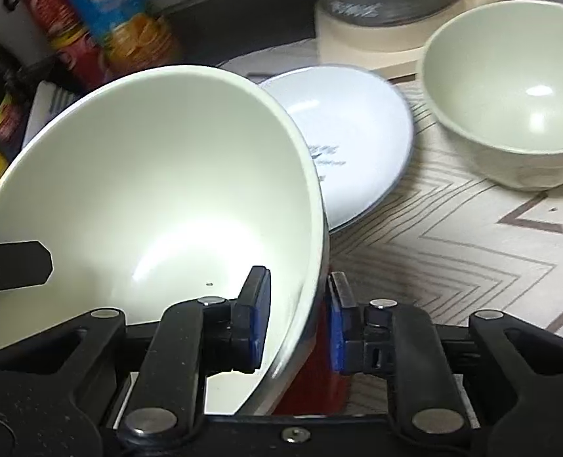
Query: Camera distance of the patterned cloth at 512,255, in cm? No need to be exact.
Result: 29
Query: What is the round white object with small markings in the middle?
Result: It is a white dish, like a shallow bowl or plate.
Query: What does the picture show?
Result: A black robotic gripper is holding a pale green bowl above a patterned surface with other dishes nearby.
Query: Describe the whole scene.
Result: A black gripper holds a pale green bowl by its rim in the foreground. Behind it are a white dish with a dark rim and another pale bowl, on a light surface patterned with dark angular lines. Colorful packaging is visible in the upper left corner.
